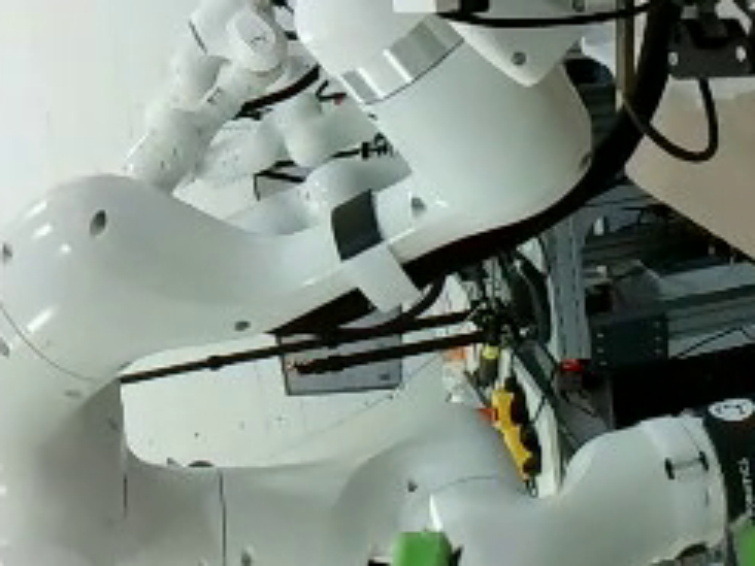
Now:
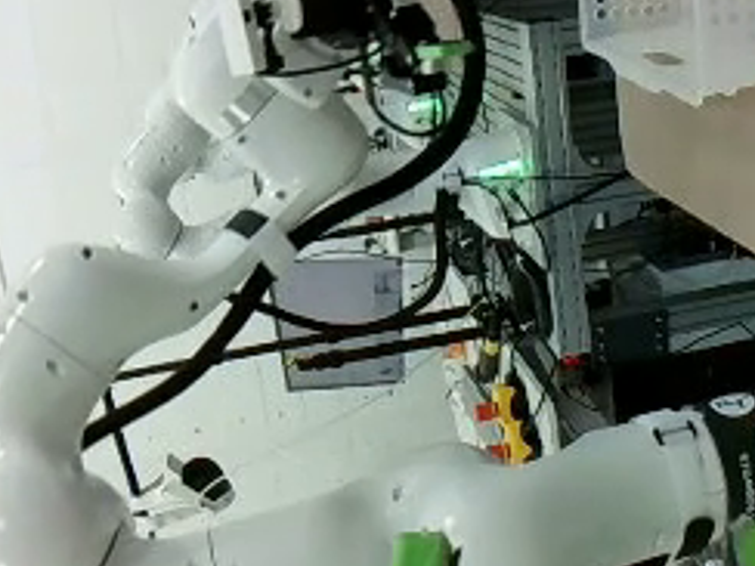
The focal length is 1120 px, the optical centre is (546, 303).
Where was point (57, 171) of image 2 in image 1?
[56, 175]
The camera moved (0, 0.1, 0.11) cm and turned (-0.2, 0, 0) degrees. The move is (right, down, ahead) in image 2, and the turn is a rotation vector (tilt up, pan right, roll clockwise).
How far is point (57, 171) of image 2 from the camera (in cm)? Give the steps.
In image 1: (56, 175)
Lens distortion: too large to triangulate
Estimated depth ≈ 388.1 cm
